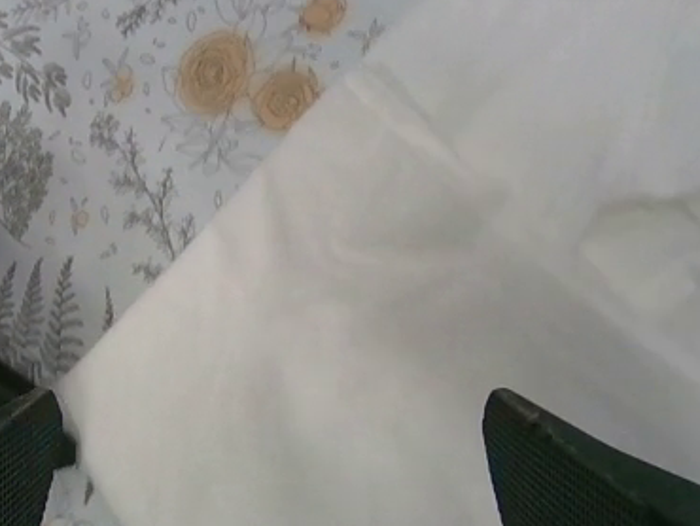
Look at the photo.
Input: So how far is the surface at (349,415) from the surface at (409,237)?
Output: About 7.0 cm
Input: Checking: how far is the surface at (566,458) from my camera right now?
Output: About 10.9 cm
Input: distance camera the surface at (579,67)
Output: About 27.2 cm
